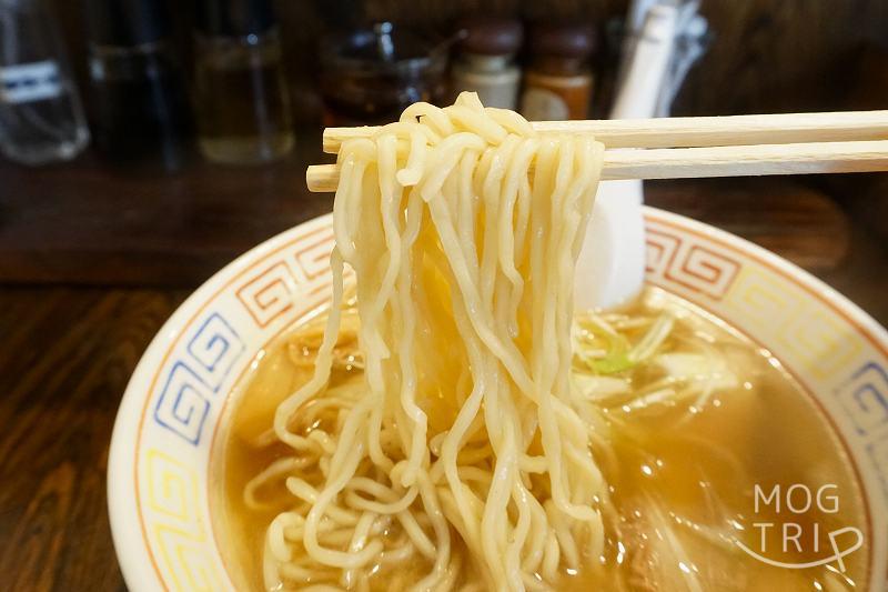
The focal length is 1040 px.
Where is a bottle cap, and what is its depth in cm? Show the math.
Location: (563, 40)
Endpoints: (531, 39), (596, 40)
Size in the image = √((596 - 531)² + (40 - 39)²) = 65 px
Actual size ≈ 4.5 cm
Depth = focal length × actual size / size in the image = 1040 × 4.5 / 65 = 72.0 cm
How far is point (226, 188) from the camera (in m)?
0.74
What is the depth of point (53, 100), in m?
0.77
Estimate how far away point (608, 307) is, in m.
0.62
